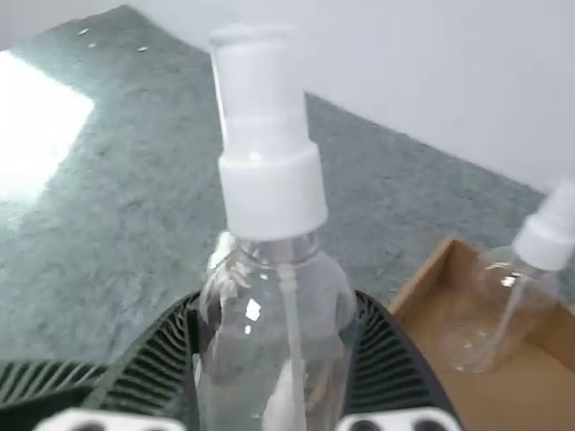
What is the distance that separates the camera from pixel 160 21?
60.1 cm

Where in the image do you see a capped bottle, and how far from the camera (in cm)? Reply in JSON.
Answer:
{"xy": [270, 306], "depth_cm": 9.5}

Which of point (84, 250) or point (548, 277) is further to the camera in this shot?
point (84, 250)

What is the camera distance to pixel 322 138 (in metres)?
0.439

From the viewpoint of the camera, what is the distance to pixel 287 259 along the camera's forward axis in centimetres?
9.2

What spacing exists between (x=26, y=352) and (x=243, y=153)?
27.9cm

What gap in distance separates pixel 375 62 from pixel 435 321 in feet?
0.965

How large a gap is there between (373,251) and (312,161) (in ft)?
0.871

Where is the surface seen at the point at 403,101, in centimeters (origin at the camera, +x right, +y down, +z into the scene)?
(12.4, -13.2, 46.5)

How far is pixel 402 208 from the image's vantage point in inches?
14.88

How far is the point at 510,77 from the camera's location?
0.387 metres

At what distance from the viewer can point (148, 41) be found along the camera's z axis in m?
0.553

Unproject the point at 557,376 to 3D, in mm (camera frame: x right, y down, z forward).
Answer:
(181, 111, 280)

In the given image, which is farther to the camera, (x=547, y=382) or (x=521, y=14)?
(x=521, y=14)

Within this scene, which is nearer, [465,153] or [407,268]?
[407,268]

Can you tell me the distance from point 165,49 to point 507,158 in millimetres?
442

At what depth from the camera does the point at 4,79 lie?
490 millimetres

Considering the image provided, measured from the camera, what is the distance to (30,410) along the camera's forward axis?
4.62 inches
